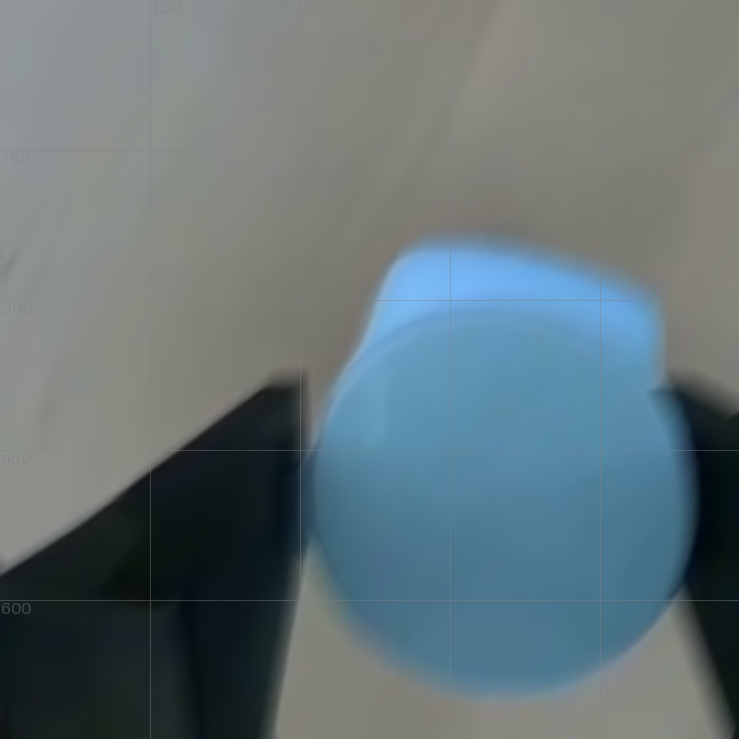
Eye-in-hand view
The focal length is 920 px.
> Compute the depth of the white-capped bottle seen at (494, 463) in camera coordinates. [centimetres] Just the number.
9.3
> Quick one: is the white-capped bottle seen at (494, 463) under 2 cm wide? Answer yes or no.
no
